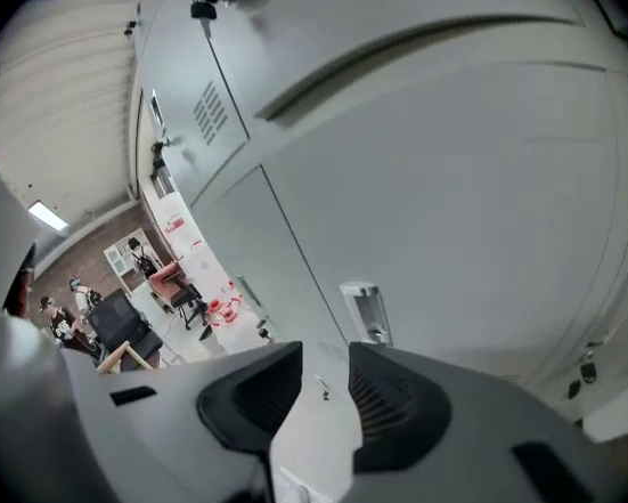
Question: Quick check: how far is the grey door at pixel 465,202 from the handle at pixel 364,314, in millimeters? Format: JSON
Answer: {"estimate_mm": 162}

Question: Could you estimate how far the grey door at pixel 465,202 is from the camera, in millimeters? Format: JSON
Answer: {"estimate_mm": 91}

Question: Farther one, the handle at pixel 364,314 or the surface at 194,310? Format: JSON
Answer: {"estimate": "surface at 194,310"}

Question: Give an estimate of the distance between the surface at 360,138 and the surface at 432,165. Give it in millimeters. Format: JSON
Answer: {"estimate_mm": 53}

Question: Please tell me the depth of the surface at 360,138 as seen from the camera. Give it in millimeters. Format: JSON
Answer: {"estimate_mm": 109}

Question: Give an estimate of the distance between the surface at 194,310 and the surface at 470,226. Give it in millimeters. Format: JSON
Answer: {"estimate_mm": 2905}

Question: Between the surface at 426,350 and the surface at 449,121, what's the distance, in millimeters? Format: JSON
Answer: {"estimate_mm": 241}

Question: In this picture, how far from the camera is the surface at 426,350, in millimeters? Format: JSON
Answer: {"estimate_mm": 178}

